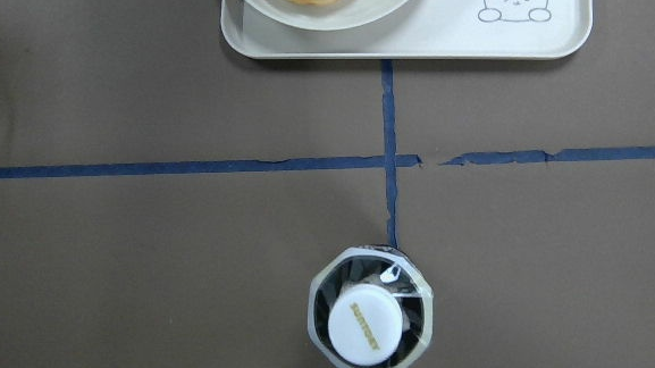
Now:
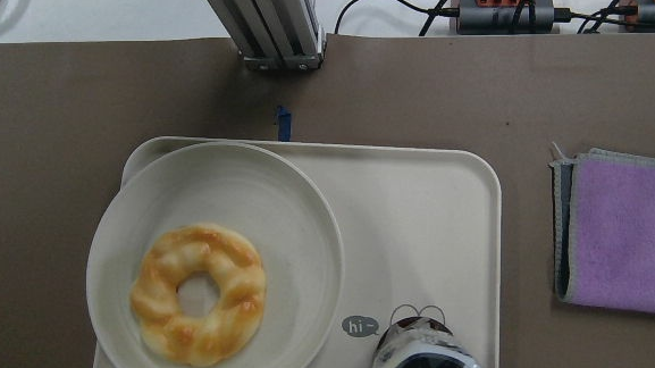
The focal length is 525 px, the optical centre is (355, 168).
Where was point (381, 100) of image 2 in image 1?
out of view
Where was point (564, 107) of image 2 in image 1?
out of view
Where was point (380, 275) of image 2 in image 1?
out of view
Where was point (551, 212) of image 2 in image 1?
out of view
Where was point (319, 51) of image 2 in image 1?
out of view
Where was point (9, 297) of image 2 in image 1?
out of view
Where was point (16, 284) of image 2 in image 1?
out of view
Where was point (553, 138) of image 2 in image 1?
out of view
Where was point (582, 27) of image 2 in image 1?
out of view
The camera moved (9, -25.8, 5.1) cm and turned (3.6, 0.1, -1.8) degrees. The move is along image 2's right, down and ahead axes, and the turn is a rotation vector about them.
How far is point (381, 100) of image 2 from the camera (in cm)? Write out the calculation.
Match in image 1: out of view, so can't triangulate
Depth ~ 44.3 cm
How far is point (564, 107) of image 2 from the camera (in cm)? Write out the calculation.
Match in image 1: out of view, so can't triangulate
Depth ~ 43.2 cm
